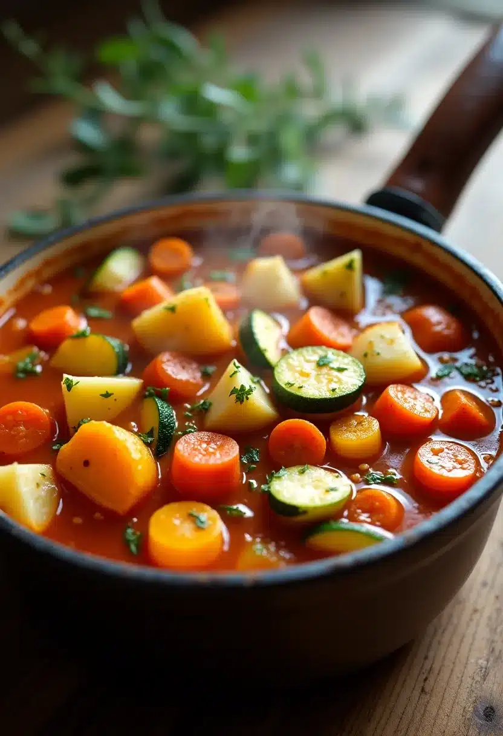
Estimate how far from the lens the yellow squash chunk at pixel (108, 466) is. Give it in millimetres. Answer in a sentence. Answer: The yellow squash chunk at pixel (108, 466) sits 409 millimetres from the camera.
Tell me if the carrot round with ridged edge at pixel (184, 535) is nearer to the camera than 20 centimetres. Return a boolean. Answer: False
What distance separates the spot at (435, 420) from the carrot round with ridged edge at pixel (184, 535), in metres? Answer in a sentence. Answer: The vector from the spot at (435, 420) to the carrot round with ridged edge at pixel (184, 535) has a length of 0.111 metres.
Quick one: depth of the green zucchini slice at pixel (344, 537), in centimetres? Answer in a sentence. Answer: The distance between the lens and the green zucchini slice at pixel (344, 537) is 39.0 centimetres.
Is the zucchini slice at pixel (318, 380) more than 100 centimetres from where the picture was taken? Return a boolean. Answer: False
